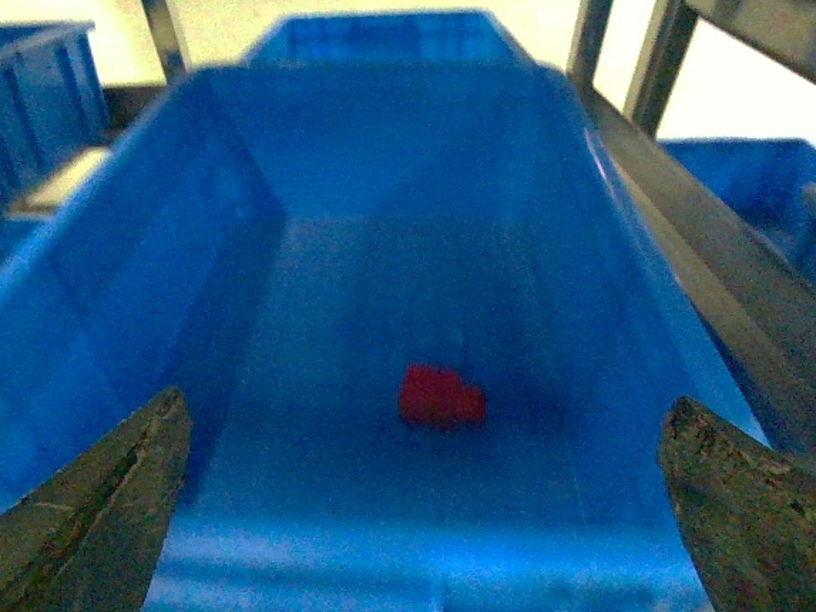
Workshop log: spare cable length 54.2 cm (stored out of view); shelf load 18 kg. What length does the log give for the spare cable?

The log gives the spare cable's length as 54.2 cm.

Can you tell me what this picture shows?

A small red object lies inside a large blue plastic bin, with gripper fingers at the lower corners and more blue bins in the background.

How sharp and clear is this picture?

Blurry and grainy

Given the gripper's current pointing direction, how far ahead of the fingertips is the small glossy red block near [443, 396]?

That'd be 23 cm.

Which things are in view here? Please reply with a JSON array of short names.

["large blue bin", "small red object", "two gripper fingers", "other blue bins", "metal frame"]

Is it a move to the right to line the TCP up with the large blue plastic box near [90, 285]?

No.

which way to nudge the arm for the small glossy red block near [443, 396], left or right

Right!

